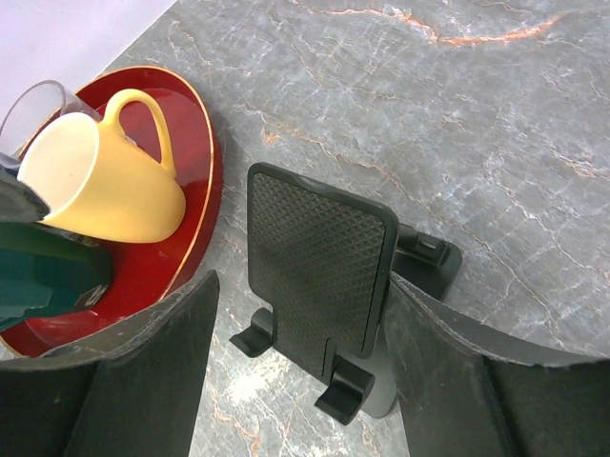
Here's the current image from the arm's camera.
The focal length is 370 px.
Depth of point (x=175, y=440) from the viewer?
A) 5.1 cm
B) 37.2 cm
C) 19.2 cm
D) 9.9 cm
D
Point (x=465, y=189) — depth?
A) 15.9 cm
B) 24.5 cm
B
how far point (x=518, y=297) from point (x=408, y=412)
A) 27.6 cm
B) 14.3 cm
B
How much is the distance from point (x=465, y=189) to point (x=105, y=121)?
A) 25.0 cm
B) 45.3 cm
C) 82.2 cm
A
Straight-line distance, point (x=175, y=440) to point (x=221, y=248)?
A) 14.9 cm
B) 21.6 cm
B
Give the depth of point (x=388, y=48) relative to the camera.
A) 12.6 cm
B) 19.5 cm
C) 30.2 cm
D) 8.1 cm
C
In terms of depth, which comes first from the camera: point (x=105, y=121) or point (x=408, y=412)?
A) point (x=105, y=121)
B) point (x=408, y=412)
B
Estimate depth: point (x=518, y=297).
A) 45.5 cm
B) 10.2 cm
C) 21.6 cm
D) 96.0 cm
C
